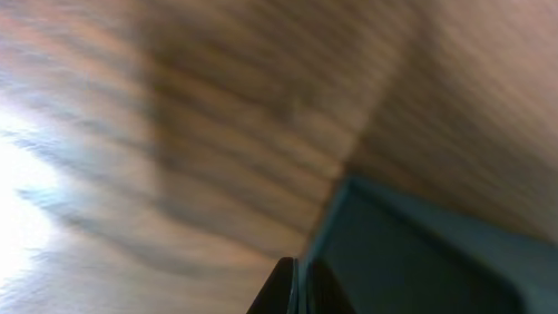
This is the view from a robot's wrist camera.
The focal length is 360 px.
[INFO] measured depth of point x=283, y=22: 125mm
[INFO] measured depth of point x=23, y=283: 120mm
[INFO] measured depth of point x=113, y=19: 107mm
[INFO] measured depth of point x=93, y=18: 105mm
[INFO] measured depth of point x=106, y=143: 116mm
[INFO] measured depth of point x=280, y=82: 131mm
